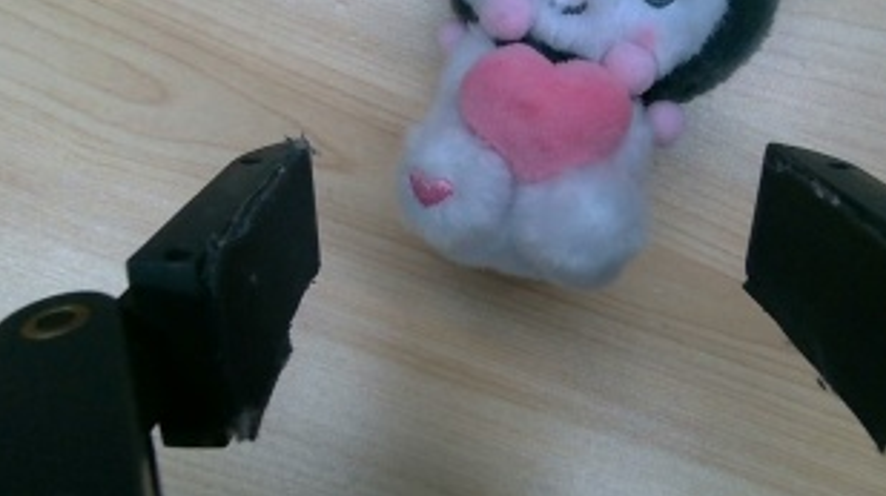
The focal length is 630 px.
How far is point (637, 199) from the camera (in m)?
0.116
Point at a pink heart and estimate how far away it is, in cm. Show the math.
Position in the image: (546, 110)
Edges: (494, 51), (597, 160)
Span in pixels = √((597 − 494)² + (160 − 51)²) = 150 px
True span ≈ 2.7 cm
Depth = focal length × true span / span in pixels = 630 × 2.7 / 150 = 11.3 cm
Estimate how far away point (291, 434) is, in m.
0.150
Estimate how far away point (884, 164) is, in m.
0.167
